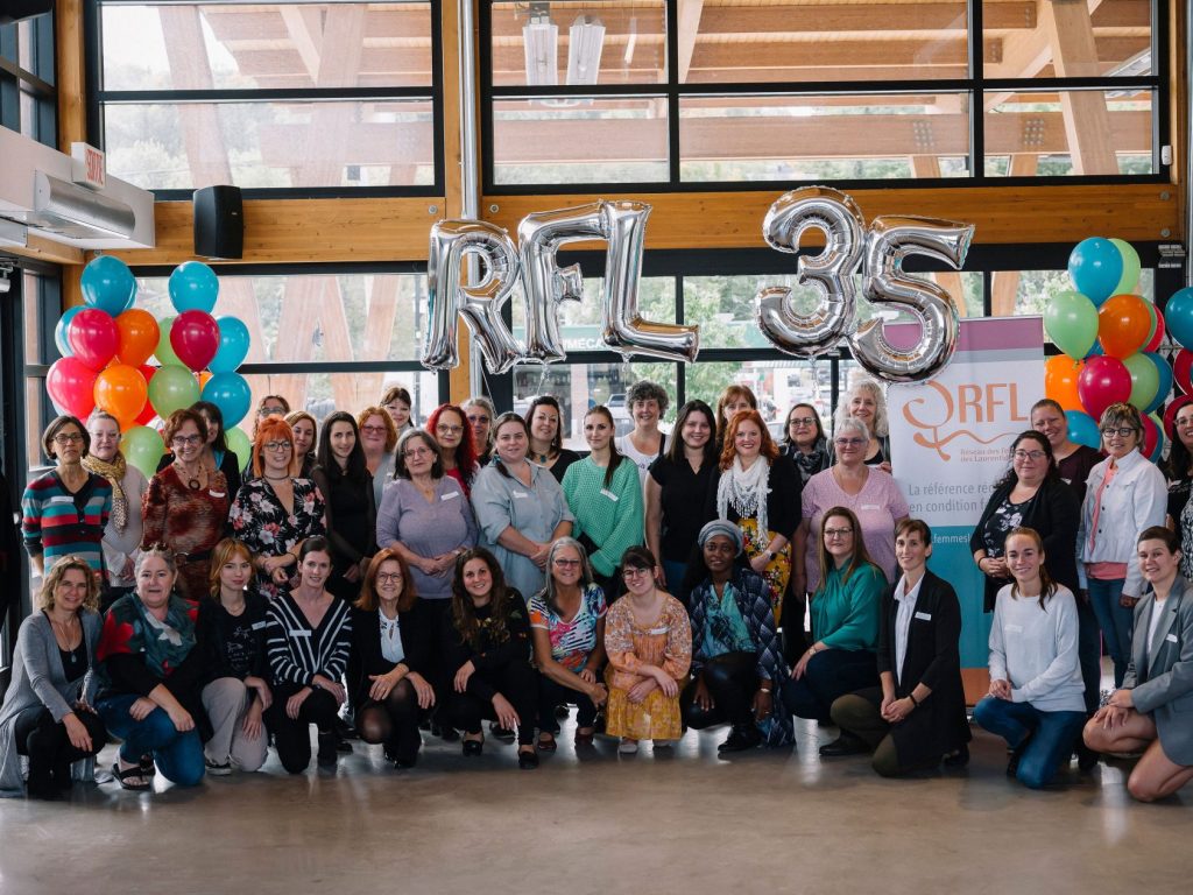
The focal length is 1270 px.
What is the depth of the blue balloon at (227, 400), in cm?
714.5
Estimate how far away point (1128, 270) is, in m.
6.809
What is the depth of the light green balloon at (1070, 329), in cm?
666.0
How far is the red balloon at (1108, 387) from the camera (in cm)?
659.4
